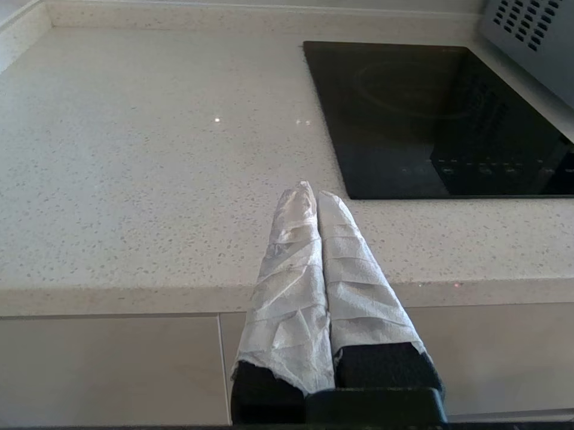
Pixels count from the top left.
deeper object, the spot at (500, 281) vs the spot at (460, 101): The spot at (460, 101).
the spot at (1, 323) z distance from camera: 288 mm.
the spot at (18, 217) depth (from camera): 322 mm.
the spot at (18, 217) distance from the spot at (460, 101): 546 mm.
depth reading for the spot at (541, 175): 428 mm.
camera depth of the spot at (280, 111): 494 mm.
